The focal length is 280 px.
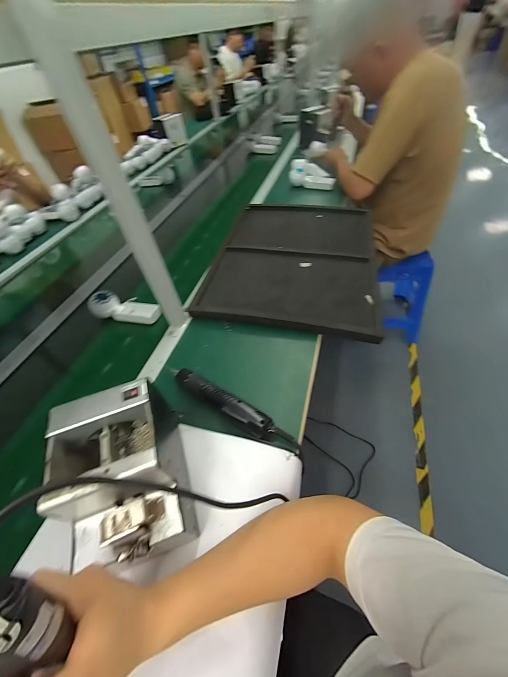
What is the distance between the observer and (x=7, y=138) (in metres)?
1.96

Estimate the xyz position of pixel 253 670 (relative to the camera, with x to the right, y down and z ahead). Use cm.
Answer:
(0.0, 35.4, 29.3)

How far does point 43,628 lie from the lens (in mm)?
181

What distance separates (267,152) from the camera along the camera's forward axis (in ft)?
4.89

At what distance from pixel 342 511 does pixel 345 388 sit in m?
1.02

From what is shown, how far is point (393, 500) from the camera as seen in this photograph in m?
1.01

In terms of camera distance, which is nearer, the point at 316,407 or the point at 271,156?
the point at 316,407

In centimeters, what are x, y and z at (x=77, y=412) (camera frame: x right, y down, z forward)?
(-21.8, 9.2, 34.1)

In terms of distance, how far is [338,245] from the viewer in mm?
779

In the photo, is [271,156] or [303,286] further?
[271,156]

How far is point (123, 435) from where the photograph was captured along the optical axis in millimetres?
387

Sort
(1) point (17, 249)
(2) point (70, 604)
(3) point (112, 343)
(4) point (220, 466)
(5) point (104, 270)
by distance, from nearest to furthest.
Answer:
(2) point (70, 604), (4) point (220, 466), (3) point (112, 343), (5) point (104, 270), (1) point (17, 249)

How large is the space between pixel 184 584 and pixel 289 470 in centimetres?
19.1

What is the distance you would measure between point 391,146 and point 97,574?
1281 mm

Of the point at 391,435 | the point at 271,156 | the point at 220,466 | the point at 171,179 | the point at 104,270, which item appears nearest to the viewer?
the point at 220,466

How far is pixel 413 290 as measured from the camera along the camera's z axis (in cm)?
141.5

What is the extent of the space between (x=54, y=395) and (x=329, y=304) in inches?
25.57

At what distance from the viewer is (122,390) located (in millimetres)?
354

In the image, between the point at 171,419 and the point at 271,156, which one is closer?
the point at 171,419

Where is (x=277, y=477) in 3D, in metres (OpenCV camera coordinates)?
(0.036, 0.209, 0.413)

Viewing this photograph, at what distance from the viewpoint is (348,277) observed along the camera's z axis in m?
0.69

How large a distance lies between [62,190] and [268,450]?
132.7 centimetres

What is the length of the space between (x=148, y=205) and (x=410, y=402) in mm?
1579
